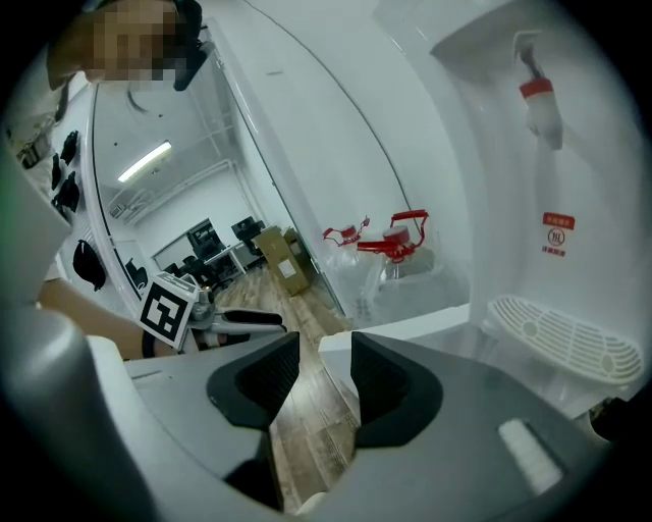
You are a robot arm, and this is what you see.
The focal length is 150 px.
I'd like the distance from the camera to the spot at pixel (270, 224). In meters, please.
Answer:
about 3.928 meters
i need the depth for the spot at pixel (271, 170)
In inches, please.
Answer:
about 23.5 inches
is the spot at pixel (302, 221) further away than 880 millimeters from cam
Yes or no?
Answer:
no
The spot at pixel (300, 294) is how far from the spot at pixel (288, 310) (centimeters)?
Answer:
about 21.6 centimeters
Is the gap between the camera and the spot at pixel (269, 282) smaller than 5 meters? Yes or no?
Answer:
yes
